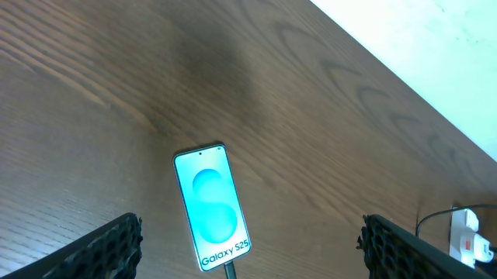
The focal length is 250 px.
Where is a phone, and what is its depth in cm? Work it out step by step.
Pixel: (213, 208)
Edge pixels: (197, 149), (227, 262)
Span in the image = sqrt((227 - 197)^2 + (262 - 149)^2) = 117 px
Actual span ≈ 14.6 cm
Depth = focal length * actual span / span in the image = 250 * 14.6 / 117 = 31.2 cm
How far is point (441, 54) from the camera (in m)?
0.48
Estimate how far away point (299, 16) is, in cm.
44.9
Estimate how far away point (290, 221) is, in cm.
37.3
